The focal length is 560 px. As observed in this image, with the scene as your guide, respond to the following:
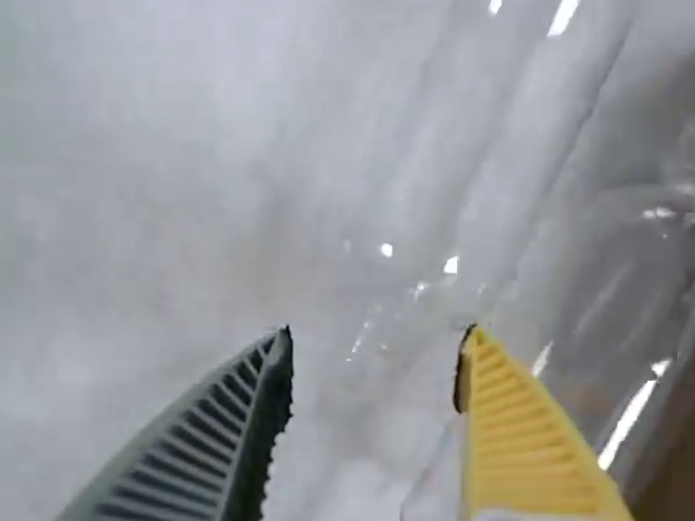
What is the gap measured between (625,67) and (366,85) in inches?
2.60

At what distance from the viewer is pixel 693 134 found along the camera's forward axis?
0.148 metres

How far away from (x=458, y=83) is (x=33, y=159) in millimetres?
109

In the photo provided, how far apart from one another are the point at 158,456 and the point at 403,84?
0.339 feet

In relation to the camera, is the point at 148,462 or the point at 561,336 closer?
the point at 148,462

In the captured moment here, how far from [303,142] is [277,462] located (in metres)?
0.083

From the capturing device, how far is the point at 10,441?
0.475 feet

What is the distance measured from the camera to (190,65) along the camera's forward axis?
14.1cm

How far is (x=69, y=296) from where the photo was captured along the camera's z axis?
0.469 feet

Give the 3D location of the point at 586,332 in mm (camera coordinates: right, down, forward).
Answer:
(62, 19, 149)

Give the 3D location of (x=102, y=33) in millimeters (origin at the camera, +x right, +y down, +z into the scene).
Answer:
(-61, -56, 140)

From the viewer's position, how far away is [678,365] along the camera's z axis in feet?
0.488

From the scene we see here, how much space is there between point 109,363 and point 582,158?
0.132 m

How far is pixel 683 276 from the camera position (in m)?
0.149

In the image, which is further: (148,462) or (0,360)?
(0,360)

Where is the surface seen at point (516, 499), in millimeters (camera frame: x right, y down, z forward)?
(24, 35, 83)

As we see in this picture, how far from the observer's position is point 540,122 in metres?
0.146

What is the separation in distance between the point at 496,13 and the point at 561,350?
0.288 ft

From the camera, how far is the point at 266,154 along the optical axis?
14.3 centimetres

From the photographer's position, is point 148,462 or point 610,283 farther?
point 610,283

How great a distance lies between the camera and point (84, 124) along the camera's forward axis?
141mm
